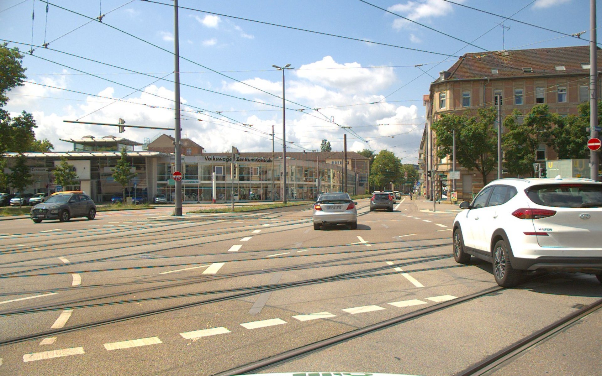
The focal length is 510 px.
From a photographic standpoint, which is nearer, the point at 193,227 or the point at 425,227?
the point at 425,227

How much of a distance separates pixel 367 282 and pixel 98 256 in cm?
694

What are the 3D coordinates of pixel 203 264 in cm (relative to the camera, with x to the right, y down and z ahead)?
(-207, 154, 1027)

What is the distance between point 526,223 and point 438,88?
214ft

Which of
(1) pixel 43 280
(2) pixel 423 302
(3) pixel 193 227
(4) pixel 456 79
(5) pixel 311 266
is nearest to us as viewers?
(2) pixel 423 302

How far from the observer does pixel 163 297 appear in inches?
278

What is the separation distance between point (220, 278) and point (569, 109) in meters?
67.3

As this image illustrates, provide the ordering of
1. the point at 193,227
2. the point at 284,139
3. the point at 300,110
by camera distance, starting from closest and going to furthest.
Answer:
the point at 193,227 → the point at 300,110 → the point at 284,139

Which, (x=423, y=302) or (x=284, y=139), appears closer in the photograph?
(x=423, y=302)

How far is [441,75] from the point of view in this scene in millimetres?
69051

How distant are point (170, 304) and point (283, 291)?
1625 mm

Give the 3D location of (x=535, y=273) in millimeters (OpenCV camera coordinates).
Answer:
(3398, 1242, 7487)

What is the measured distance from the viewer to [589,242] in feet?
22.4

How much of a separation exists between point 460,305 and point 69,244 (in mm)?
12391

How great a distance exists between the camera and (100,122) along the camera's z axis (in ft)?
109

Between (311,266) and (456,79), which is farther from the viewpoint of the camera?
(456,79)

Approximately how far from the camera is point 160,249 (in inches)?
529

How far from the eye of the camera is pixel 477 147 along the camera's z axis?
57.2 m

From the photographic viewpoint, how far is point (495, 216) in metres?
8.43

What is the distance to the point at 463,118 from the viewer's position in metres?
63.6

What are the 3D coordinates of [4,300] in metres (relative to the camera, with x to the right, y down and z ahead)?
(-4.21, 1.53, 7.08)

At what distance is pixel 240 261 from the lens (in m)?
10.6

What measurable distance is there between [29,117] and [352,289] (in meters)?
58.8
